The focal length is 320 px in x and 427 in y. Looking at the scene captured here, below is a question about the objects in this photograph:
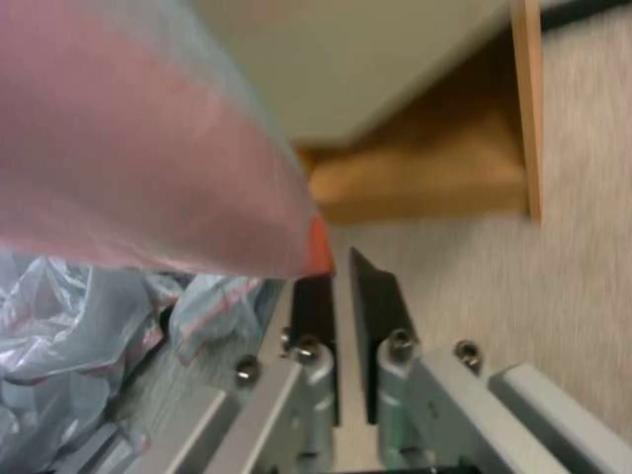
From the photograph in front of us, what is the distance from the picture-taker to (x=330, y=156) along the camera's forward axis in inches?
26.08

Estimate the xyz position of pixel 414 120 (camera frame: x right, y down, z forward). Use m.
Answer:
(0.178, -0.160, 0.589)

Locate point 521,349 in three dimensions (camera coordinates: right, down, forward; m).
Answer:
(0.250, 0.104, 0.388)

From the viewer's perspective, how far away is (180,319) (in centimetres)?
58.3

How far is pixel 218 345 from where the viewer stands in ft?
2.13

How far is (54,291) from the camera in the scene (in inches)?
25.22

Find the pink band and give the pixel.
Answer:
(131, 164)

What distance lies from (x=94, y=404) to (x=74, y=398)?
3.6cm

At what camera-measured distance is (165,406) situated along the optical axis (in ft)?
2.10

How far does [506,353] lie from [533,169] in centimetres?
18.5

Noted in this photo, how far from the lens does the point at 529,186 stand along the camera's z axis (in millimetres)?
434

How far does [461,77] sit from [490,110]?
0.10 meters

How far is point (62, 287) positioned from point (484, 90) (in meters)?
0.84

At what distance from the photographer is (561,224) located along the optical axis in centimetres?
43.2

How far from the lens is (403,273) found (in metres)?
0.52
